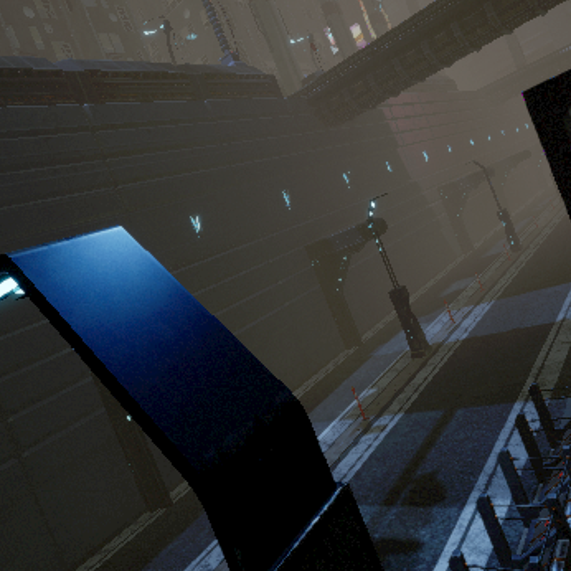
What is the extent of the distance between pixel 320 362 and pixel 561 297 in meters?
8.98

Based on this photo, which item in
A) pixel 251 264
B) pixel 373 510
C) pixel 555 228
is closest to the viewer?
pixel 373 510

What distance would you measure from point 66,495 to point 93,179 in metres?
9.04

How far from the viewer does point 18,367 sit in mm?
12536

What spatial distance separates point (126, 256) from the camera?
4.42 feet

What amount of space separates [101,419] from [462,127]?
41749mm

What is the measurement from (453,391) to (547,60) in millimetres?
47877

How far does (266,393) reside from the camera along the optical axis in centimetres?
123

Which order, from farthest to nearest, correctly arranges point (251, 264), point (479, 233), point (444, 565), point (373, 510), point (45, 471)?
point (479, 233)
point (251, 264)
point (45, 471)
point (373, 510)
point (444, 565)

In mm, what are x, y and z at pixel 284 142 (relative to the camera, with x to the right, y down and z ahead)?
(-182, -6605, 24527)

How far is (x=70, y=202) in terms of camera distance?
14.7m

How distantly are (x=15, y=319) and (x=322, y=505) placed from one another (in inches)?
533

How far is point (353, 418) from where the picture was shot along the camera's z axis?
15.6 meters

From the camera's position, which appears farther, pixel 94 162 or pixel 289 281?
pixel 289 281

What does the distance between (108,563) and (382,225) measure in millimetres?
15195

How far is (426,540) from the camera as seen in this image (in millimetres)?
9092

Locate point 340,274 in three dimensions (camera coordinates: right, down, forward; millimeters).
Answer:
(2215, -480, 23155)

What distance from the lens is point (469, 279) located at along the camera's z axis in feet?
94.8

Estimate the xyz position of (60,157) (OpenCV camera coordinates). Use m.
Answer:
(-6.68, -3.79, 14.81)

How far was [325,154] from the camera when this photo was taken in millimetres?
27231

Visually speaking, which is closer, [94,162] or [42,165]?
[42,165]

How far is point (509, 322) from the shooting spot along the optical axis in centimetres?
1915
